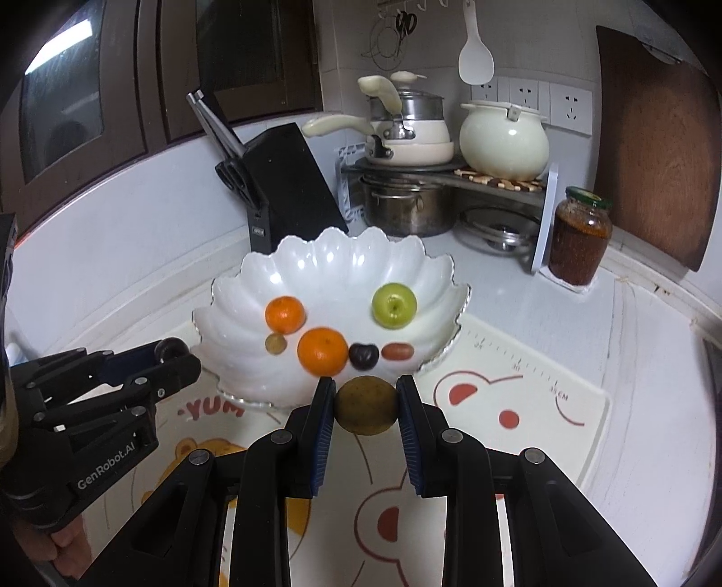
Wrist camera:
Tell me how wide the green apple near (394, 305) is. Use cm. Roughly 4.9cm
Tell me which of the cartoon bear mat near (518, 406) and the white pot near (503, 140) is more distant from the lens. The white pot
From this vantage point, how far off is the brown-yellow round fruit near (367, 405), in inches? Roughly 4.1in
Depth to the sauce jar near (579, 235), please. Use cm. Roughly 30.8cm
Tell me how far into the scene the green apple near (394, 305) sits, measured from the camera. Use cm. Roughly 28.6cm
